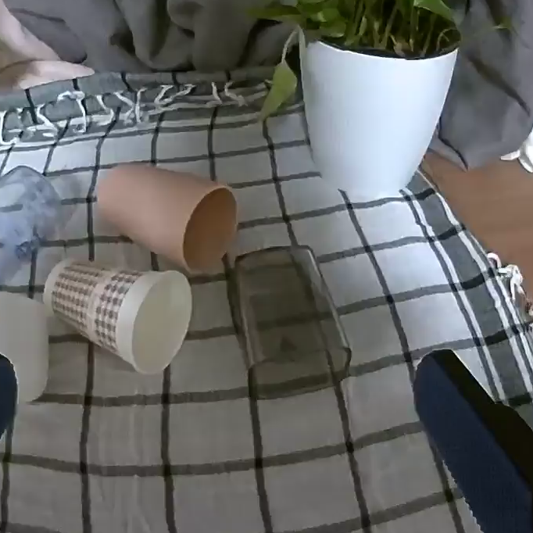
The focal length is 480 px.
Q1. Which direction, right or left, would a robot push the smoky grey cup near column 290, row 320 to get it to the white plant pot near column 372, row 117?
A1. Right.

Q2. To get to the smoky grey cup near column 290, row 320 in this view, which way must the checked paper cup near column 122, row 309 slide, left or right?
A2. Right.

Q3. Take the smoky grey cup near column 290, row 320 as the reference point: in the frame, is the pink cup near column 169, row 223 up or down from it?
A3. Up.

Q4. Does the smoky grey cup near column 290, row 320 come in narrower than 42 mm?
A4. No.

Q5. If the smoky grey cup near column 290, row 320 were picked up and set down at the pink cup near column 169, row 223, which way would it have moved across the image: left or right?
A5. Left.

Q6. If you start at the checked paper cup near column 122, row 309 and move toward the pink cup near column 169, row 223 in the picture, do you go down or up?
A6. Up.

